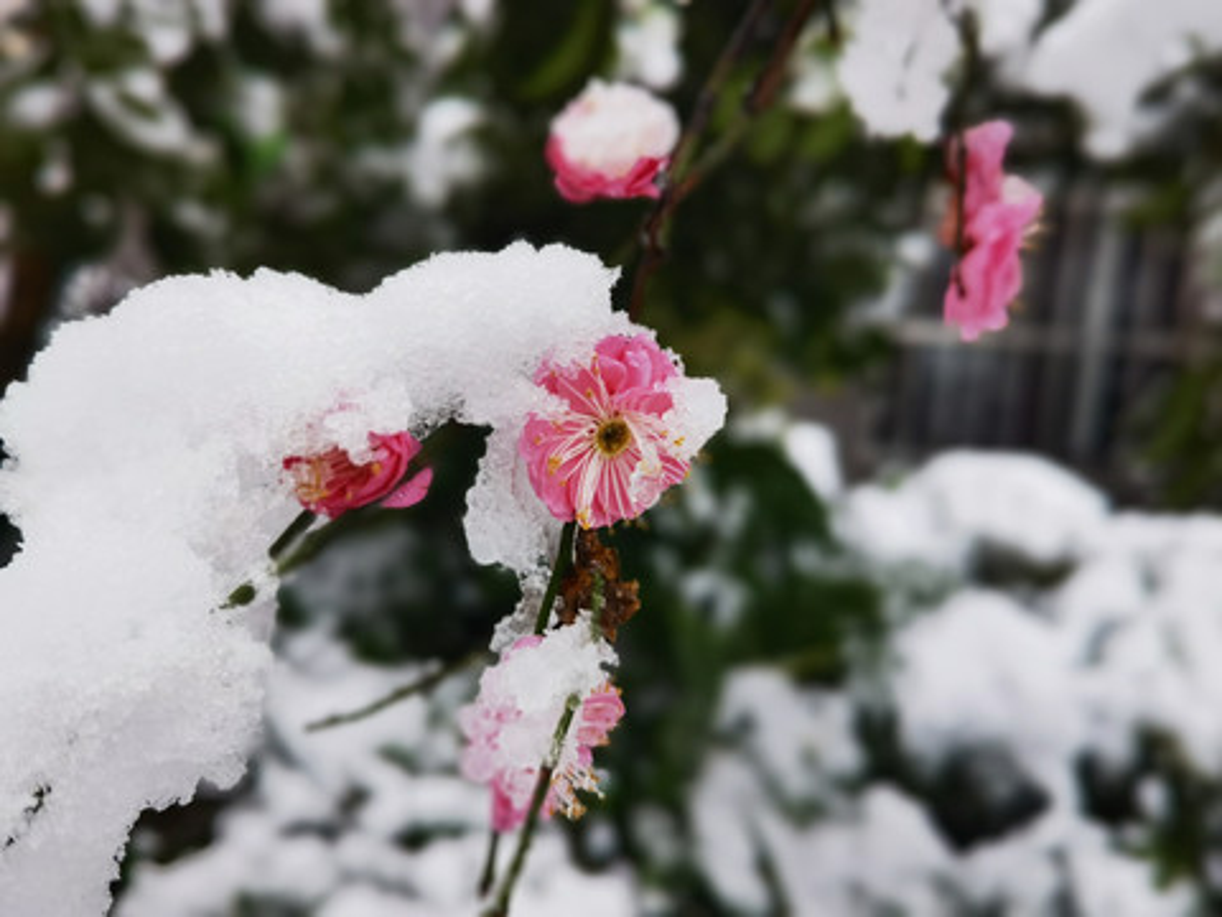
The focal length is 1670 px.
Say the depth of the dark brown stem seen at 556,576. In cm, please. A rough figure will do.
Approximately 19 centimeters.
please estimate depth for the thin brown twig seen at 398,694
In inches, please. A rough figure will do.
Approximately 8 inches.
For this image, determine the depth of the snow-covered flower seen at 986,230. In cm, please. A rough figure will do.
Approximately 24 centimeters.
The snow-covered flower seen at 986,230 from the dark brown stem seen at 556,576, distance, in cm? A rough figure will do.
Approximately 10 centimeters.
